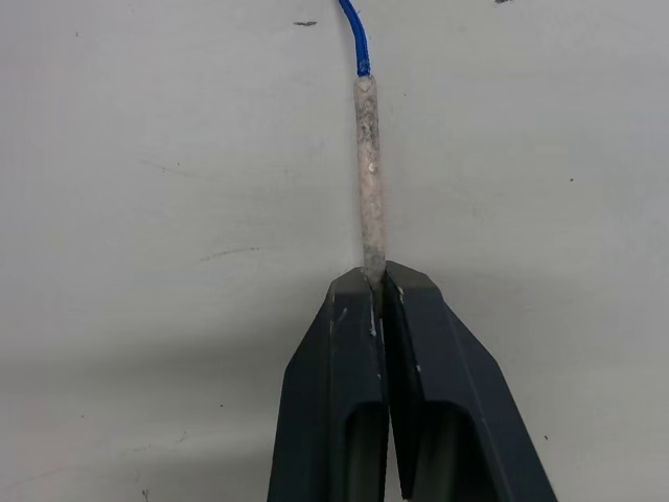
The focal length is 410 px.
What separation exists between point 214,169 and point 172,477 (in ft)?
0.256

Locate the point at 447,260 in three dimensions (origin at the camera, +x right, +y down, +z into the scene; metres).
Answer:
(0.028, 0.003, 0.100)

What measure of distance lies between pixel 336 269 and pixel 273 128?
39mm

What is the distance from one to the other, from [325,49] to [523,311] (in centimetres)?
8.3

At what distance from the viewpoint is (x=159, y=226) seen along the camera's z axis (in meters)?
0.104

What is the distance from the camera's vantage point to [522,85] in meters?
0.108

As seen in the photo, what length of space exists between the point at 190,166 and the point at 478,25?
8.4 centimetres

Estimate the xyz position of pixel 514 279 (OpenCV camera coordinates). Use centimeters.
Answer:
(4.5, 0.8, 10.2)

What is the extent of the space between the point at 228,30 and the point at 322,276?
0.069 m

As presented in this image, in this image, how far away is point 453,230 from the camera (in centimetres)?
10.1

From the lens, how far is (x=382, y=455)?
0.061m

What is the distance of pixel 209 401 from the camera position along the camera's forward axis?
101mm

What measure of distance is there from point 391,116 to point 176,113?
56mm

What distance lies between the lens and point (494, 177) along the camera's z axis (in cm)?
10.5

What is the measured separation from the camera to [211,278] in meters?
0.103

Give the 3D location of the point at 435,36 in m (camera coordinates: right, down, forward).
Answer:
(0.026, -0.055, 0.105)

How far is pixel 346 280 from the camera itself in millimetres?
87

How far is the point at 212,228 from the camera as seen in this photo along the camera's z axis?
0.341 ft
